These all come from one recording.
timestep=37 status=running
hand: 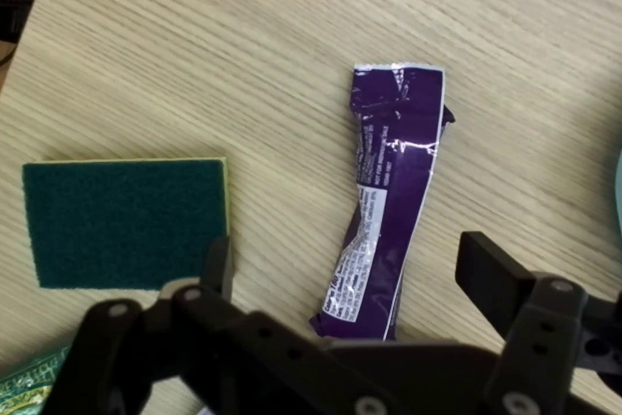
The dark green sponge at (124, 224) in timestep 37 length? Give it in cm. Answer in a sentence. I'd guess 11.1 cm.
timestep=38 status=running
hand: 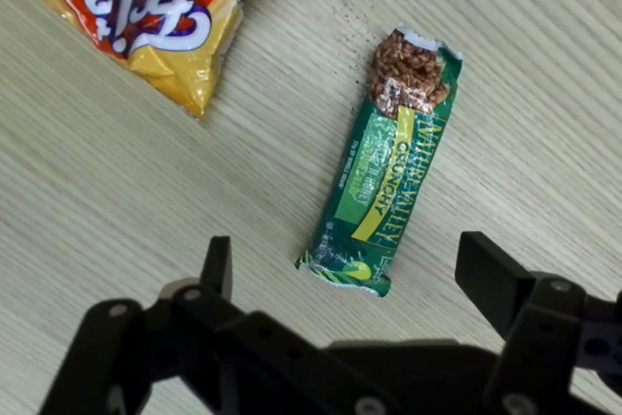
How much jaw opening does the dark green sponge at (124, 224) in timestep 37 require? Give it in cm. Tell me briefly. Best guess: 6.9 cm.
